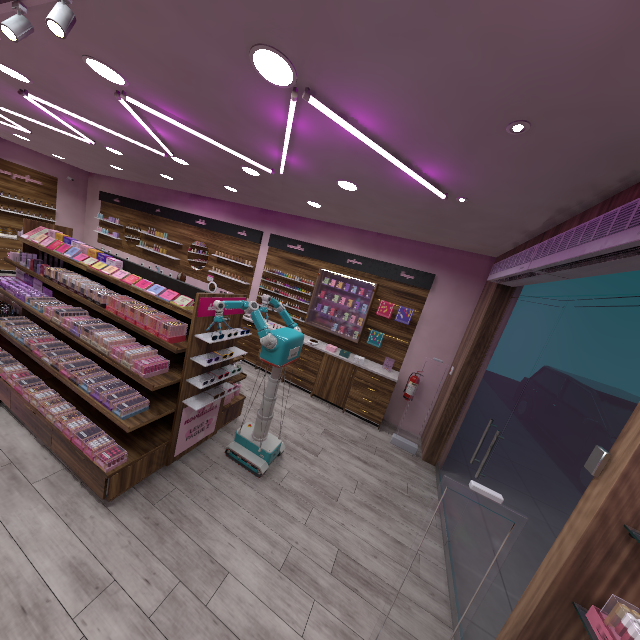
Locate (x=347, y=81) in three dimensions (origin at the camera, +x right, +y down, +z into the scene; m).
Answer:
(0.126, -1.089, 1.085)

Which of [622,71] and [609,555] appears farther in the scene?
[609,555]

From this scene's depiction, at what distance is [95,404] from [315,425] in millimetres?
2416

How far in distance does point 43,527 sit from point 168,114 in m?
3.07

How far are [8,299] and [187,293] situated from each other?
7.998ft

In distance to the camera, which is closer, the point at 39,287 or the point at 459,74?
the point at 459,74

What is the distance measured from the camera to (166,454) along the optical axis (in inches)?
81.98

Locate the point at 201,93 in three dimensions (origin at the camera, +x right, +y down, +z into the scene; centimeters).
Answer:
(-74.6, -142.6, 149.5)

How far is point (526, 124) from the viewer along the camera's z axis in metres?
1.03

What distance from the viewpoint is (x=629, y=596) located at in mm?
808

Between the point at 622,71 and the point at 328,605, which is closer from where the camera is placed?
the point at 622,71

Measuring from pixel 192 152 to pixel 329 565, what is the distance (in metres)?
4.06

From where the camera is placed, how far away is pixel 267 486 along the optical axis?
2265 millimetres

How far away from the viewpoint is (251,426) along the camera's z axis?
2.64 m

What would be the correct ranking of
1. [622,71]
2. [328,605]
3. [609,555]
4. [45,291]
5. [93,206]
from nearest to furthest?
[622,71]
[609,555]
[328,605]
[45,291]
[93,206]

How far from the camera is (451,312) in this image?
11.594 ft

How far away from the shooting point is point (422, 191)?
195.4 cm

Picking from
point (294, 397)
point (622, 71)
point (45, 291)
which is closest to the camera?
point (622, 71)

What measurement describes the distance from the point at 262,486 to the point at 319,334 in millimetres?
2525

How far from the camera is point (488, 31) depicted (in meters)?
0.74

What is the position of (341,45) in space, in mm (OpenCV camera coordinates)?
(84, -1069, 925)

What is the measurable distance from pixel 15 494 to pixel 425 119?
3507mm

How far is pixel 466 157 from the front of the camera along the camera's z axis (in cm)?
137.1
